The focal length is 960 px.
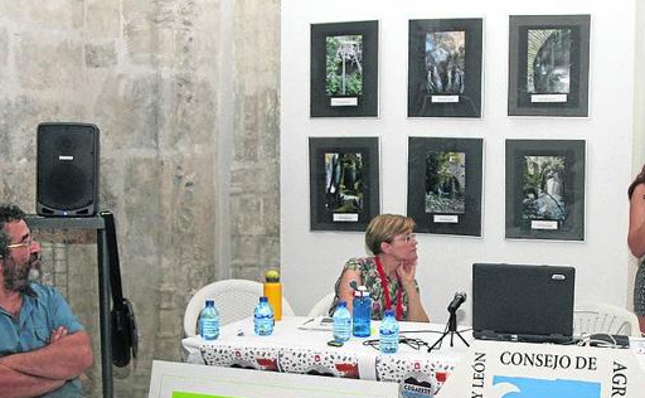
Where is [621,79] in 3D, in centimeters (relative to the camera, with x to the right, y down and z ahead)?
(144, -57, 457)

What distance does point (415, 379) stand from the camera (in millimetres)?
3477

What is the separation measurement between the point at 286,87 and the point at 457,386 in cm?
236

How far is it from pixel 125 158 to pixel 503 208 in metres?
2.08

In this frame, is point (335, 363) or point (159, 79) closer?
point (335, 363)

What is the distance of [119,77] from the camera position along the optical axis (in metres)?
5.28

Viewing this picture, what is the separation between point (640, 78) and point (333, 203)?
1.70m

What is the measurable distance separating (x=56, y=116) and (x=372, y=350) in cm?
241

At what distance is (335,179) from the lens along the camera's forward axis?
5.14 meters

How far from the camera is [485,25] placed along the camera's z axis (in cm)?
480

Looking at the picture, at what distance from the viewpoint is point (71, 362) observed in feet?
11.5

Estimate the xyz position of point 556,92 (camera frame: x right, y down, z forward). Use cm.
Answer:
(115, -52, 468)

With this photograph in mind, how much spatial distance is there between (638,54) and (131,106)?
105 inches

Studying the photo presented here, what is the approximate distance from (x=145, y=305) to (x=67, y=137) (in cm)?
140

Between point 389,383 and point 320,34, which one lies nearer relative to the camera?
point 389,383

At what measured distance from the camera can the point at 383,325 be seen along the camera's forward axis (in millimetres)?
3557

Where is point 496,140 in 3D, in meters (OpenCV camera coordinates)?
(0.88, -0.30, 4.81)

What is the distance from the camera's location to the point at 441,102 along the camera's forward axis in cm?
489

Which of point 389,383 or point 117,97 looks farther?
point 117,97

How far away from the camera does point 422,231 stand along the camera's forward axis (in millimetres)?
4987

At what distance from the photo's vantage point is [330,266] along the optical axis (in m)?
5.21
